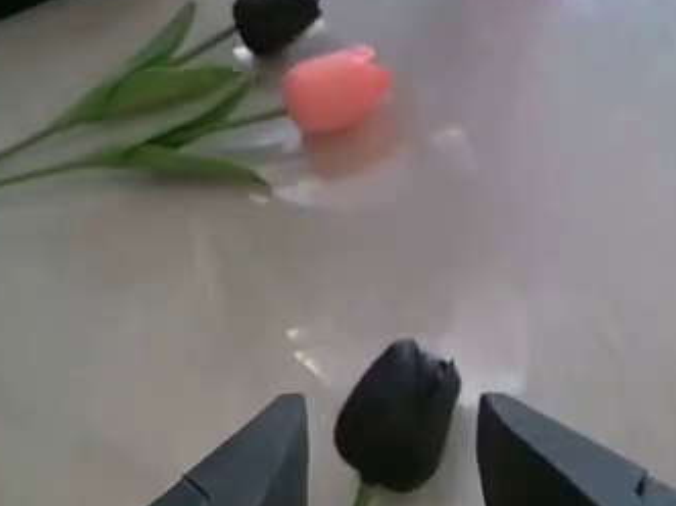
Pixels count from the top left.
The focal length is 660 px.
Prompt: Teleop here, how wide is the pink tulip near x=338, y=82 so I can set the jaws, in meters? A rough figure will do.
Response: Just about 0.03 m.

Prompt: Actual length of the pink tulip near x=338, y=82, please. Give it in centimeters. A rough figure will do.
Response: It's 5 cm long.

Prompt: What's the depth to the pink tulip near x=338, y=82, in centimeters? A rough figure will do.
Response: 29 cm.

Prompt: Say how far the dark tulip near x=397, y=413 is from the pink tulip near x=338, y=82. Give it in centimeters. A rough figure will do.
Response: Roughly 16 cm.

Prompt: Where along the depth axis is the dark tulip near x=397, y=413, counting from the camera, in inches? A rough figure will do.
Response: Depth: 8 in.

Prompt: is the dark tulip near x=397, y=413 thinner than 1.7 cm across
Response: No

